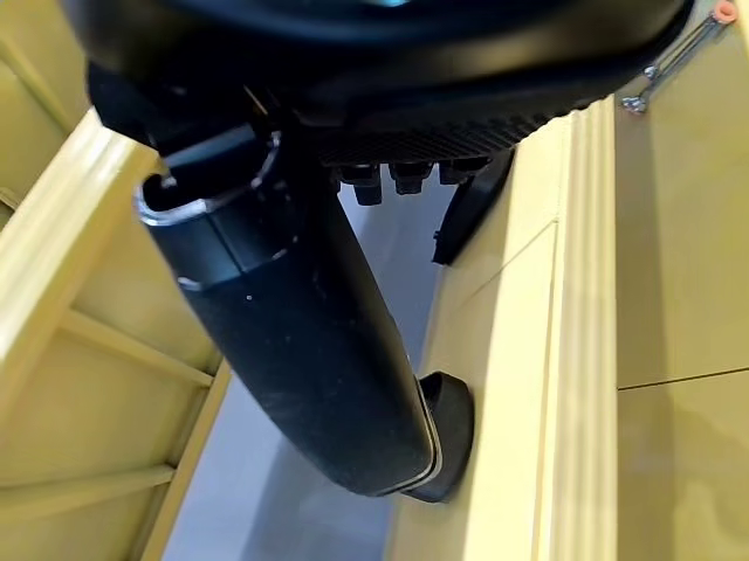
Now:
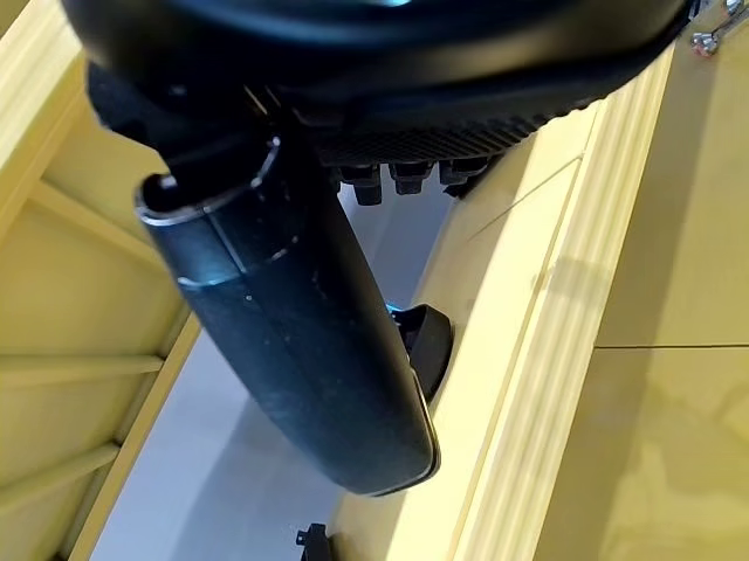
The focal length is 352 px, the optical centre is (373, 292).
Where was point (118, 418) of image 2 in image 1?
[129, 546]
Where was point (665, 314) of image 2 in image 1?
[671, 347]
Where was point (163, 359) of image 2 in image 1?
[174, 470]
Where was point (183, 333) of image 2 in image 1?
[193, 438]
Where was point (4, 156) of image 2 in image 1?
[39, 289]
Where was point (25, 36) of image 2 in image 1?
[56, 183]
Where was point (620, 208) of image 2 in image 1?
[604, 257]
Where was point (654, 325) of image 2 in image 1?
[664, 359]
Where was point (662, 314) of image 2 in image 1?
[668, 347]
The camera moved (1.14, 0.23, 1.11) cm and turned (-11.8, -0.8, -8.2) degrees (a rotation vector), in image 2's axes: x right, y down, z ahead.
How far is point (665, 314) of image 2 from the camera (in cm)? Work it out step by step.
In image 1: (671, 347)
Lens distortion: small
Corrected for the turn = (671, 347) rotated by (11.8, 0.8, 8.2) degrees = (667, 316)
Disparity in x = 667 - 665 = 2 px, too small to triangulate
Estimated depth ≈ 43.9 cm
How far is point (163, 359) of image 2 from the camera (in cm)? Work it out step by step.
In image 1: (174, 470)
Lens distortion: small
Corrected for the turn = (174, 470) rotated by (11.8, 0.8, 8.2) degrees = (177, 359)
Disparity in x = 177 - 163 = 14 px
Pixels from centre = 177 - 373 = -196 px
Depth = (focal length × move right - pixels from centre × move ahead) / disparity = (352 × 1.14 - (-196) × 1.11) / 14 = (401.28 - (-217.56)) / 14 = 618.84 / 14 = 44.2 cm
